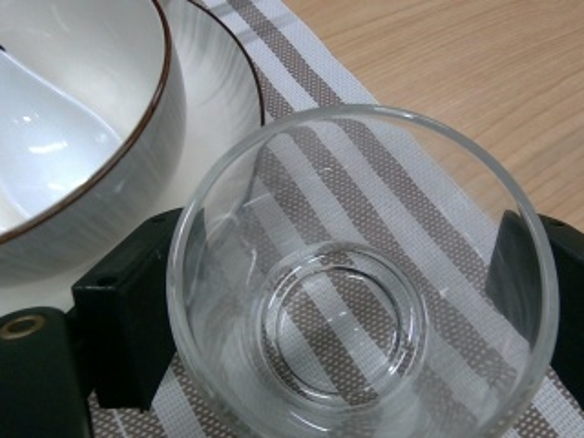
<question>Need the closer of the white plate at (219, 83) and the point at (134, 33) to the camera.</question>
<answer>point at (134, 33)</answer>
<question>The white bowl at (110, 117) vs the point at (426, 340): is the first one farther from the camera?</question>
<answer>Yep</answer>
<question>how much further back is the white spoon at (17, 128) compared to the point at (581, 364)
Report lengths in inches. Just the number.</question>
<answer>3.1</answer>
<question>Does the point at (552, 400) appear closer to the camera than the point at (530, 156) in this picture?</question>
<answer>Yep</answer>
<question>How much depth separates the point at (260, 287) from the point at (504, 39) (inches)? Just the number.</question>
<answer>2.5</answer>
